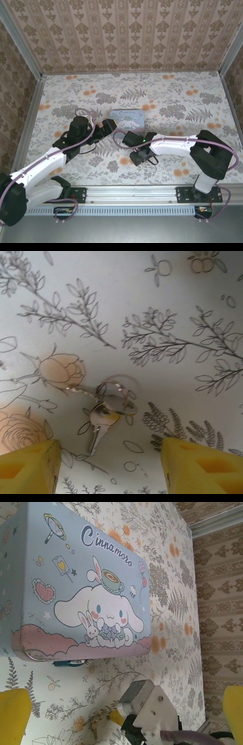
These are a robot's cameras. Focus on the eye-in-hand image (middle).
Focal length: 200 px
direct distance the key seen at (100,425)–the point at (15,294):
6.5 cm
the key seen at (100,425) depth:
9.0 cm
the point at (34,423) depth estimate:
8.7 cm
the point at (54,388) camera distance:
8.4 cm
the point at (242,406) vs the point at (15,294) closest:
The point at (15,294)
the point at (81,467) distance from lens:
9.5 cm
